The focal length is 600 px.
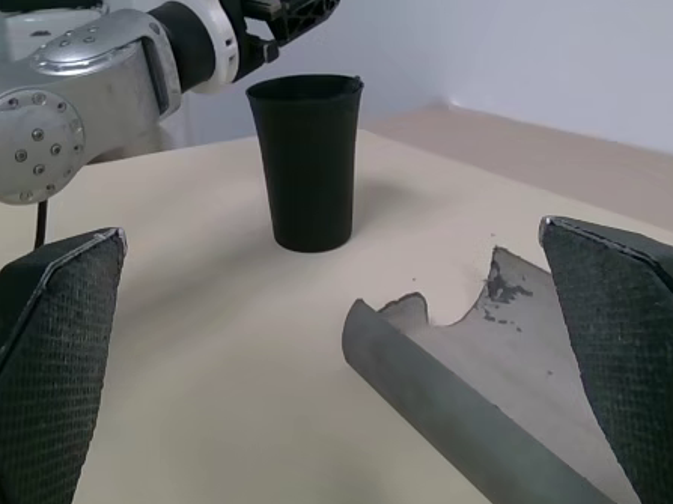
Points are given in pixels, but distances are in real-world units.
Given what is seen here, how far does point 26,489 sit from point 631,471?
0.074 metres

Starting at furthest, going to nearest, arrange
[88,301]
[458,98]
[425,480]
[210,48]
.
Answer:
[458,98] → [210,48] → [425,480] → [88,301]

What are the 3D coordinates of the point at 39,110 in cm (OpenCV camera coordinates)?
(-12.6, -6.0, 23.9)

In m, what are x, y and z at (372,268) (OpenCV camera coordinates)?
(0.024, 0.011, 0.413)

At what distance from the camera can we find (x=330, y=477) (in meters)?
0.249

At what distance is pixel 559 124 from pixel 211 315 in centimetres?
53.9

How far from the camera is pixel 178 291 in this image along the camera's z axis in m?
0.385

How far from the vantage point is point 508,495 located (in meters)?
0.236

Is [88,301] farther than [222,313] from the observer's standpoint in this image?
No

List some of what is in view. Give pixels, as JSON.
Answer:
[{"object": "cup", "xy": [312, 163]}]

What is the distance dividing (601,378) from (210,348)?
0.871 feet

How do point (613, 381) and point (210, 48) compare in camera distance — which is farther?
point (210, 48)

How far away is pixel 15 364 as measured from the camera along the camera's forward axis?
0.197 feet

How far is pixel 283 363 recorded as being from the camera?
0.318 m

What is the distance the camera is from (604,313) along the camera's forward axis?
86 mm

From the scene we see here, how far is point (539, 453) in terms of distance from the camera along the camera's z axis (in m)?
0.225

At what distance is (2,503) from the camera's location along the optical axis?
2.31 inches
